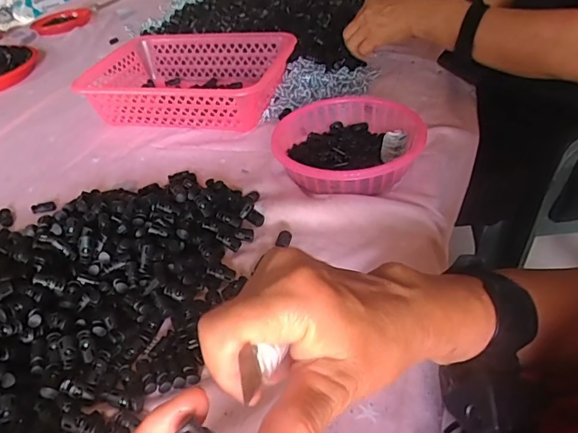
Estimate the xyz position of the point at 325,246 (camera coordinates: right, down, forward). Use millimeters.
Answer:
(35, 29, 455)

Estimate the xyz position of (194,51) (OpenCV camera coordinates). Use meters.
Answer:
(-0.159, -0.275, 0.751)

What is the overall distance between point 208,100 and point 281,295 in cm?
45.8

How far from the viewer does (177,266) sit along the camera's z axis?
421 mm

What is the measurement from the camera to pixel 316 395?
0.191m

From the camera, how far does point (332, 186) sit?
1.592 feet

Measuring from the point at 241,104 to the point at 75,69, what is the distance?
484 millimetres

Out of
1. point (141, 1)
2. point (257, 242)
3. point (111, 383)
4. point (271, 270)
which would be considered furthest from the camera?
point (141, 1)

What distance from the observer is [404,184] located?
0.510 meters

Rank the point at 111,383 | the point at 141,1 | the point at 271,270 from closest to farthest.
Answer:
the point at 271,270 → the point at 111,383 → the point at 141,1

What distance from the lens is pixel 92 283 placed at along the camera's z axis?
0.412 meters

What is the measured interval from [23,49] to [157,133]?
483 mm

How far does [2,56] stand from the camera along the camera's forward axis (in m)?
0.871

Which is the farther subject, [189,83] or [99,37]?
[99,37]

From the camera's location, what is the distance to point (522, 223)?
0.704 m

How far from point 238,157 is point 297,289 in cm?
41.5

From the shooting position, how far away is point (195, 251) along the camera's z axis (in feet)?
1.442

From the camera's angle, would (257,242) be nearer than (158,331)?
No

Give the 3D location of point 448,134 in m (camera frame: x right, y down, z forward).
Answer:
(0.198, -0.102, 0.583)

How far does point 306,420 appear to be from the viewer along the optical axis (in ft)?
0.582

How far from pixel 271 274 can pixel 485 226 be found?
609 millimetres

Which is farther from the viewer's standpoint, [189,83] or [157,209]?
[189,83]

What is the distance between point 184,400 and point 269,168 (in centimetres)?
39.3
